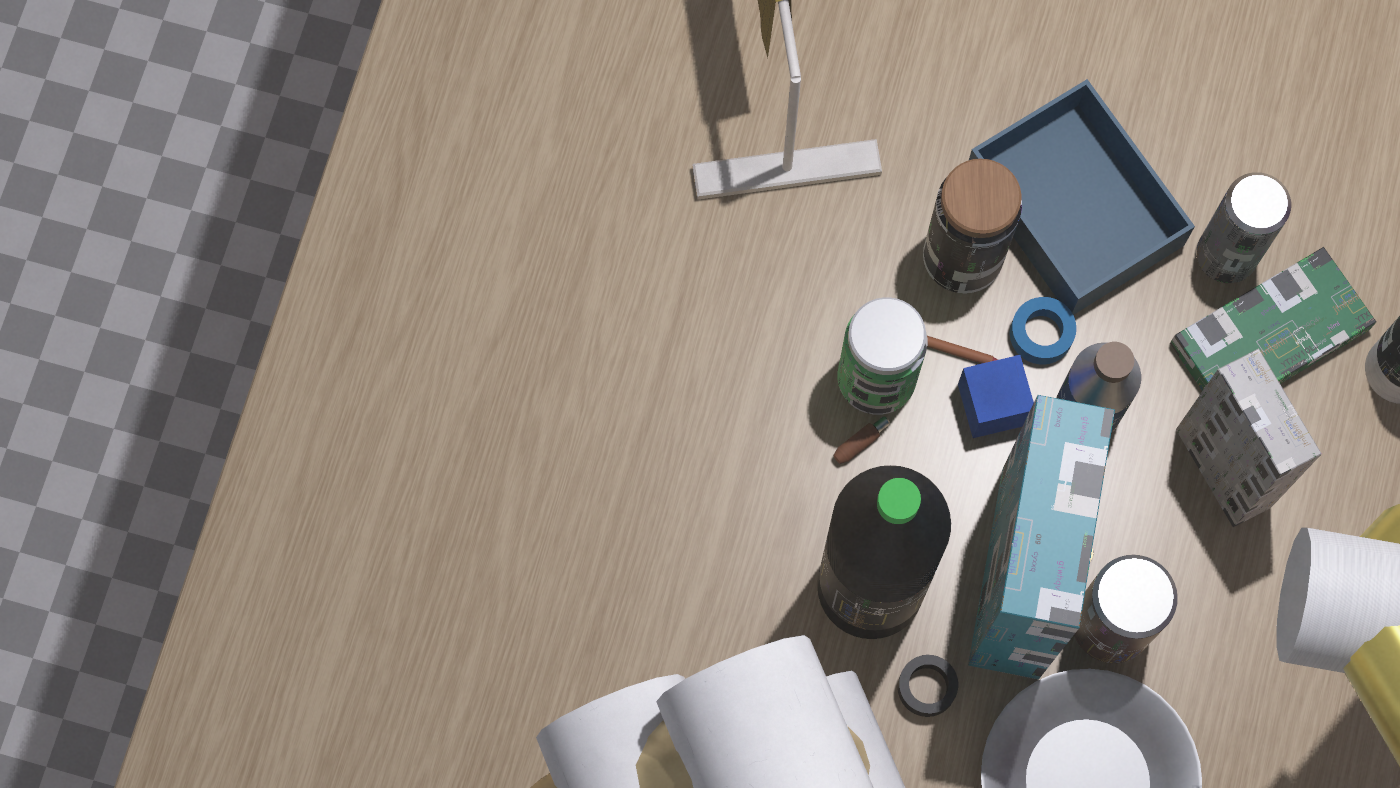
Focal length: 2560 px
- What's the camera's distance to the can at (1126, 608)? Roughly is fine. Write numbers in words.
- one hundred ninety-eight centimetres
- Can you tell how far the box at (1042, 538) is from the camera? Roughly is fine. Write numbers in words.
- one hundred eighty-eight centimetres
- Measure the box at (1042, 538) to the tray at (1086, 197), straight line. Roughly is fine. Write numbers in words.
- forty-two centimetres
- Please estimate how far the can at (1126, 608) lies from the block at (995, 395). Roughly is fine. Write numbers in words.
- twenty-two centimetres
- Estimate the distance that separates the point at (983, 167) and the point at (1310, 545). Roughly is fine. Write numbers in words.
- forty-seven centimetres
